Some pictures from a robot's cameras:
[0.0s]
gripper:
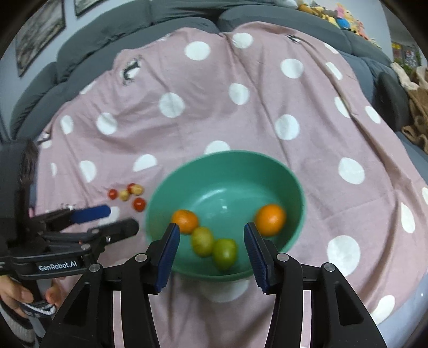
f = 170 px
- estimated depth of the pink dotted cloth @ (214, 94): 41.0 centimeters
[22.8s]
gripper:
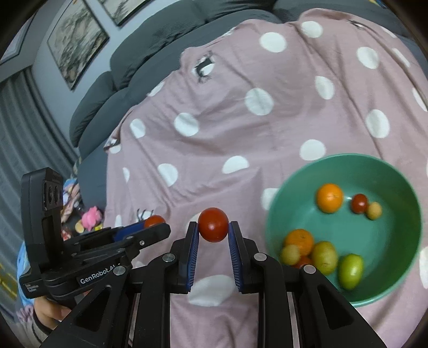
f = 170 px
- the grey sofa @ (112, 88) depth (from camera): 69.3 centimeters
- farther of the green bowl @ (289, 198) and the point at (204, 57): the point at (204, 57)
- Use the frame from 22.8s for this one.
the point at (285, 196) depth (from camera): 21.3 centimeters
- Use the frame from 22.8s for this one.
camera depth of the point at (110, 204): 54.9 centimeters
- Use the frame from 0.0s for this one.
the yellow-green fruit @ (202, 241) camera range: 20.9 centimeters
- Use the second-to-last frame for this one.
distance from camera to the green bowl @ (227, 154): 27.3 centimeters
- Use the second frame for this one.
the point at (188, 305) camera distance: 18.5 centimeters
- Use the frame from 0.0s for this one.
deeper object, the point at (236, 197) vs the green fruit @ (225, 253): the point at (236, 197)
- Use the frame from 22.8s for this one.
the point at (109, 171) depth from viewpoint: 56.7 centimeters
